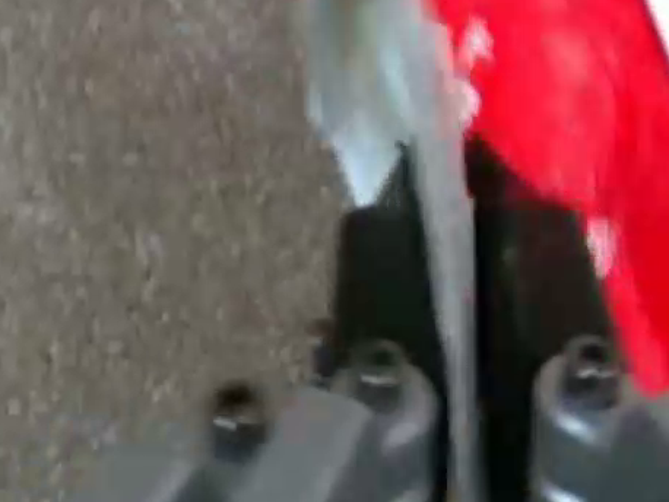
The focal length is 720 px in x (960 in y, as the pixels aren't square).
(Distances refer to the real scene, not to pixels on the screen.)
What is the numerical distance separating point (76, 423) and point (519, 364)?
0.284ft

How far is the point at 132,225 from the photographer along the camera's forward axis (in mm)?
144

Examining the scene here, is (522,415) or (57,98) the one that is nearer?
(522,415)

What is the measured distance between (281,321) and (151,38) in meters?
0.05

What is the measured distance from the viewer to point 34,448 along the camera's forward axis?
0.452 ft

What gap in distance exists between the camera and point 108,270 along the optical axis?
0.14 meters

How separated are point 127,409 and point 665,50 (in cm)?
12.8

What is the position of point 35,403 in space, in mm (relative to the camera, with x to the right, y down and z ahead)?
(-56, 21, 139)

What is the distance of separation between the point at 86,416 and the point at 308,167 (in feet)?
0.19

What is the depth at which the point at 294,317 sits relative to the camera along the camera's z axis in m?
0.15

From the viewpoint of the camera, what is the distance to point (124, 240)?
144 mm

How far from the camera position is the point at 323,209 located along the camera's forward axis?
0.15 m

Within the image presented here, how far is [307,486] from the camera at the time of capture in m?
0.07

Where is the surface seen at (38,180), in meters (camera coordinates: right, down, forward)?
(-0.058, -0.011, 0.143)

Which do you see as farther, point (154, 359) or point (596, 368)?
point (154, 359)

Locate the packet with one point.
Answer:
(552,40)

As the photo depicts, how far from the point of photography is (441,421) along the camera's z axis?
0.09 metres
